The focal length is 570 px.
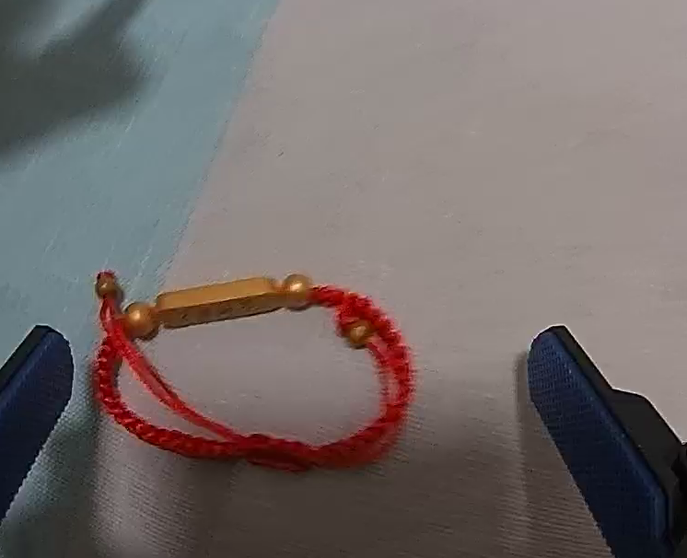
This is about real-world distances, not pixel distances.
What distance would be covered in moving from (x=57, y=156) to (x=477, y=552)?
0.513ft

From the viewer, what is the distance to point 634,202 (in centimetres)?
14.3

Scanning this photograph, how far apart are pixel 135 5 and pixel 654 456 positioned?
196 mm

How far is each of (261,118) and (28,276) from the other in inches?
3.16

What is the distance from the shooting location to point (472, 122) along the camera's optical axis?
5.99 inches

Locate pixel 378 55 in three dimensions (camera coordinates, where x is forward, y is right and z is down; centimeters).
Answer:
(16.0, 1.1, -6.6)

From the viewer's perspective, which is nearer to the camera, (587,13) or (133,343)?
(133,343)

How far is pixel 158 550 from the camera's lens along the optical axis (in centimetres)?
11.9

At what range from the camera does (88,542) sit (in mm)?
119

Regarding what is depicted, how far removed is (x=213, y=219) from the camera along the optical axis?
5.68 inches

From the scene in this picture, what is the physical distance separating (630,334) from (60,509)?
14.8cm

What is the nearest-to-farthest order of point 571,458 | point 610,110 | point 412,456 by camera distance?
point 571,458
point 412,456
point 610,110

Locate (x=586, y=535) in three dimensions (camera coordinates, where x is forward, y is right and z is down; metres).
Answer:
(0.117, 0.058, 0.063)

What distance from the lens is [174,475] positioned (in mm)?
124

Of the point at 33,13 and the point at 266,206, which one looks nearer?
the point at 266,206

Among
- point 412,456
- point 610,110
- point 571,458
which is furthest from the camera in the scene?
point 610,110

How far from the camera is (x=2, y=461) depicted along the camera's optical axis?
80 millimetres

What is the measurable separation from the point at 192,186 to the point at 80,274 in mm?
39

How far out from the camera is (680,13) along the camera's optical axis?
0.545 ft

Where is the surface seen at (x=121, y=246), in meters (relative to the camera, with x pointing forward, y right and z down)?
(0.142, -0.059, -0.007)

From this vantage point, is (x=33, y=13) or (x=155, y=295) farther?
(x=33, y=13)

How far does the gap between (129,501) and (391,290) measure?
8.2 centimetres

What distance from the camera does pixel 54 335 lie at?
108 mm
